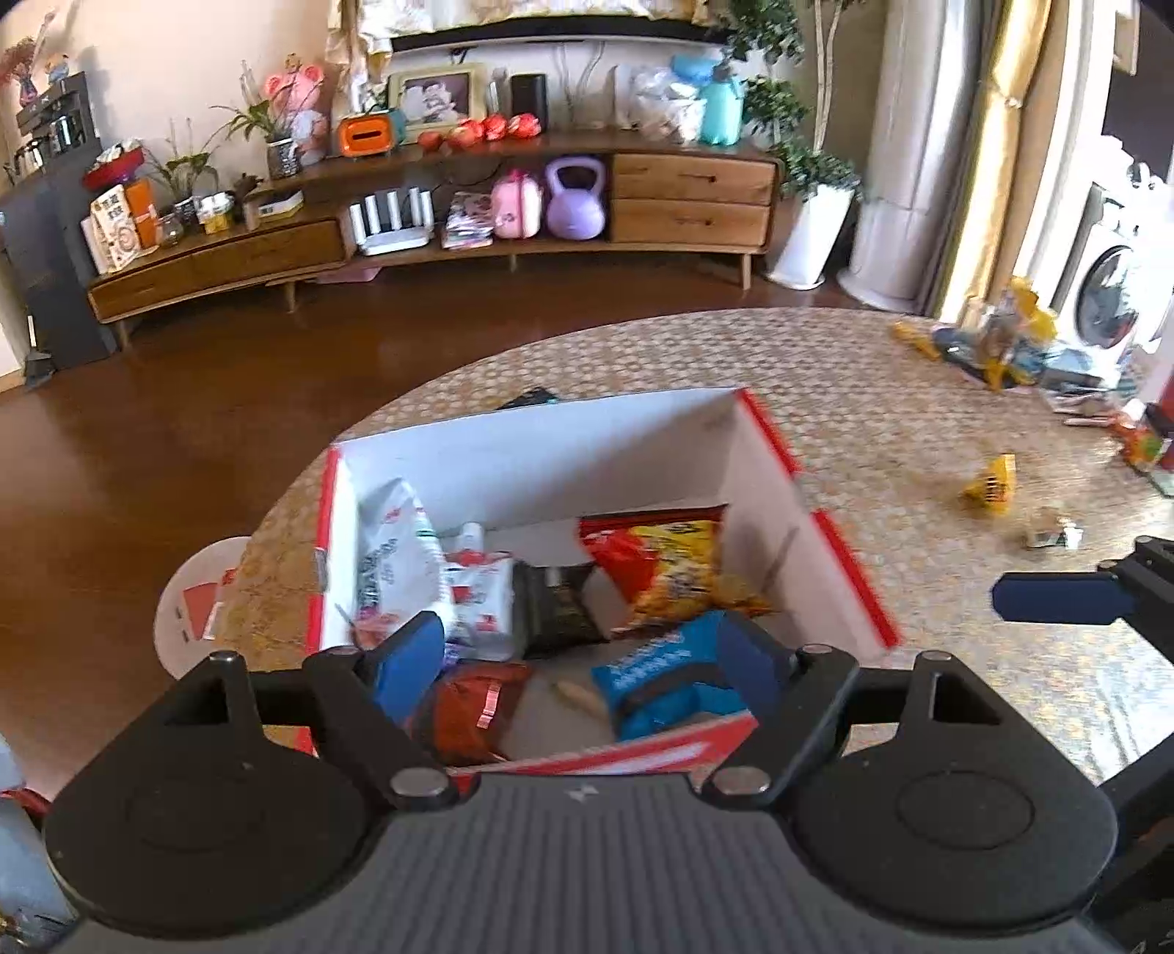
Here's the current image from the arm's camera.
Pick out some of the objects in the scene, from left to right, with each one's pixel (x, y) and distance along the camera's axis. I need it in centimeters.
- white stool: [178, 649]; 64.2 cm
- white wifi router: [370, 238]; 158.9 cm
- white snack bag: [400, 574]; 31.1 cm
- white snack bag: [482, 591]; 33.5 cm
- white cardboard box: [527, 475]; 37.9 cm
- black snack bag: [550, 617]; 33.0 cm
- purple kettlebell: [571, 214]; 150.6 cm
- wooden tv cabinet: [660, 196]; 146.4 cm
- red yellow snack bag: [664, 563]; 31.2 cm
- blue snack bag: [676, 676]; 26.9 cm

